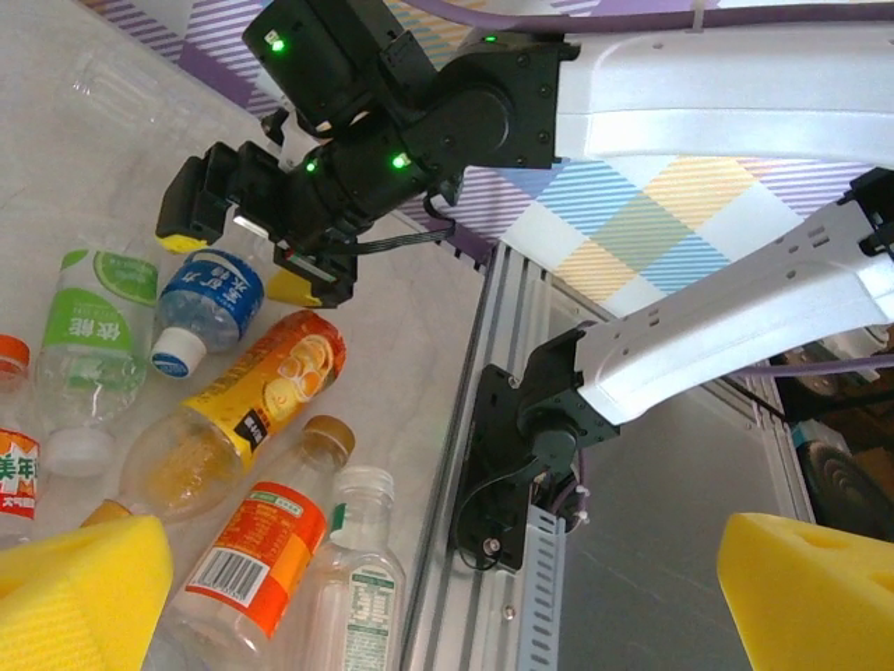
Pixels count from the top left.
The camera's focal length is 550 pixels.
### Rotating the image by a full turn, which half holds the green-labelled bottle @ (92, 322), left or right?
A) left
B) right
A)

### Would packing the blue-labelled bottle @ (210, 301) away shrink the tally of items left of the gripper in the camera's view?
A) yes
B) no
A)

